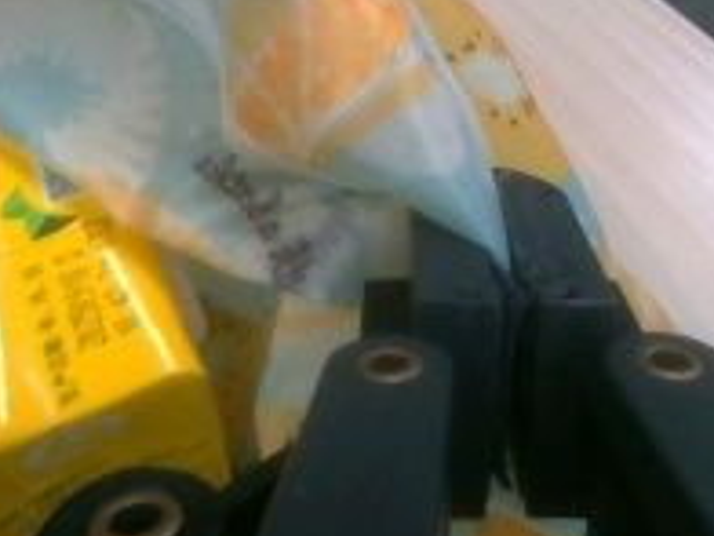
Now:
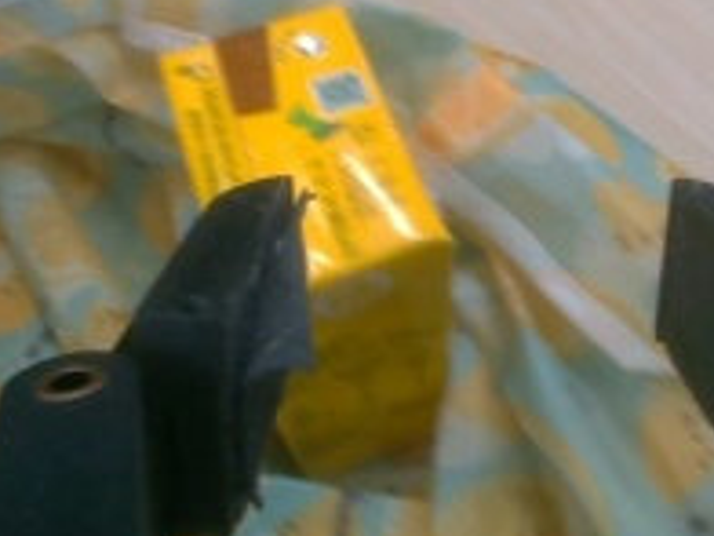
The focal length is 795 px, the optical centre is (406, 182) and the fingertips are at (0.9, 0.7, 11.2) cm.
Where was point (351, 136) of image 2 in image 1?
[79, 231]
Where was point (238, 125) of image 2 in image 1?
out of view
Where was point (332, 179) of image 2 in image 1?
[51, 293]
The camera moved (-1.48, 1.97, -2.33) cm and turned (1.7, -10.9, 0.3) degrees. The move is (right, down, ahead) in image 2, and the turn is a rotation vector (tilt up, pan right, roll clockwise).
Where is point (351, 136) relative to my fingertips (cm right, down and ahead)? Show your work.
Same point in image 1: (79, 231)
Lens distortion: small
Corrected for the turn = (79, 231) rotated by (-1.7, 10.9, -0.3) degrees = (245, 253)
Disparity in y = 253 - 136 = 117 px
Pixels from centre = 253 - 182 = 71 px
Depth = (focal length * move down - pixels from centre * move ahead) / disparity = (795 * 1.97 - 71 * (-2.33)) / 117 = (1566.15 - (-165.43)) / 117 = 1731.58 / 117 = 14.8 cm
Right of the camera = (x - centre x) * depth / focal length = (351 - 406) * 14.8 / 795 = -1.0 cm
Down from the camera = (y - centre y) * depth / focal length = (136 - 182) * 14.8 / 795 = -0.9 cm
From the fingertips = (right, down, depth) - fingertips = (-1.0, -0.9, 14.8) - (0.9, 0.7, 11.2) = (-1.9, -1.6, 3.6) cm
Is that point where the fingertips would close? no
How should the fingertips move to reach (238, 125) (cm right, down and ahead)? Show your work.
Same point in image 1: out of view, so can't triangulate
Estimated depth: about 14.9 cm
Right of the camera = (x - centre x) * depth / focal length = (238 - 406) * 14.9 / 795 = -3.1 cm
Down from the camera = (y - centre y) * depth / focal length = (125 - 182) * 14.9 / 795 = -1.1 cm
From the fingertips = (right, down, depth) - fingertips = (-3.1, -1.1, 14.9) - (0.9, 0.7, 11.2) = (-4.0, -1.8, 3.7) cm
Is that point where the fingertips would close? no
